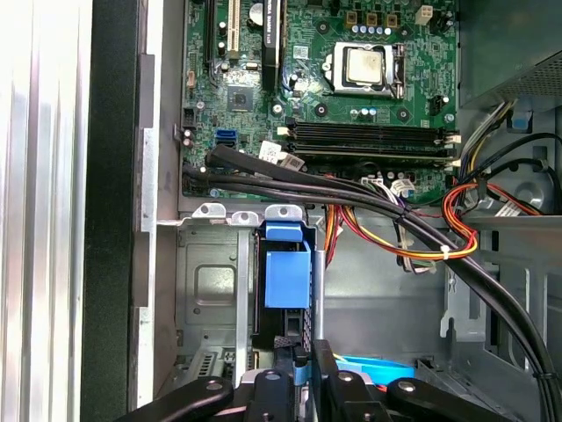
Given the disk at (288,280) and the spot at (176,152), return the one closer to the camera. disk at (288,280)
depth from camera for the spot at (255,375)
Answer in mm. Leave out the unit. 118
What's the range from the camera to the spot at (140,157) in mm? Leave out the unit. 146
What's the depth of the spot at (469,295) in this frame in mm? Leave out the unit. 269
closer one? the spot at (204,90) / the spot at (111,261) spot at (111,261)
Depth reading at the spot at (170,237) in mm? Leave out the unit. 284
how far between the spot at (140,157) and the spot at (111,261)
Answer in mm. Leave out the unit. 44
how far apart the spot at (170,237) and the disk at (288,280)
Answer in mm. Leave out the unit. 155
